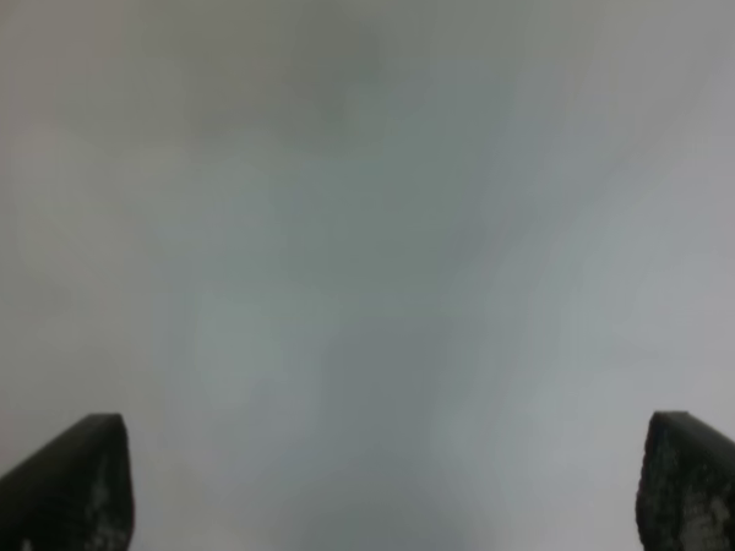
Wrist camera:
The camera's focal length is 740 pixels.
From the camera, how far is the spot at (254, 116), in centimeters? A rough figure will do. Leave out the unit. 30
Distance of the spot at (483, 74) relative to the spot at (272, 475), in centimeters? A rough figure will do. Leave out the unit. 20
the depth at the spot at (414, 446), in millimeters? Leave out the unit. 338
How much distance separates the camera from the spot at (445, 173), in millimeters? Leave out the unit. 303
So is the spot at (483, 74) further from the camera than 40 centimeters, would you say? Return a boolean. False
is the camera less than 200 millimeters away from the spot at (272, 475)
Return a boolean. False
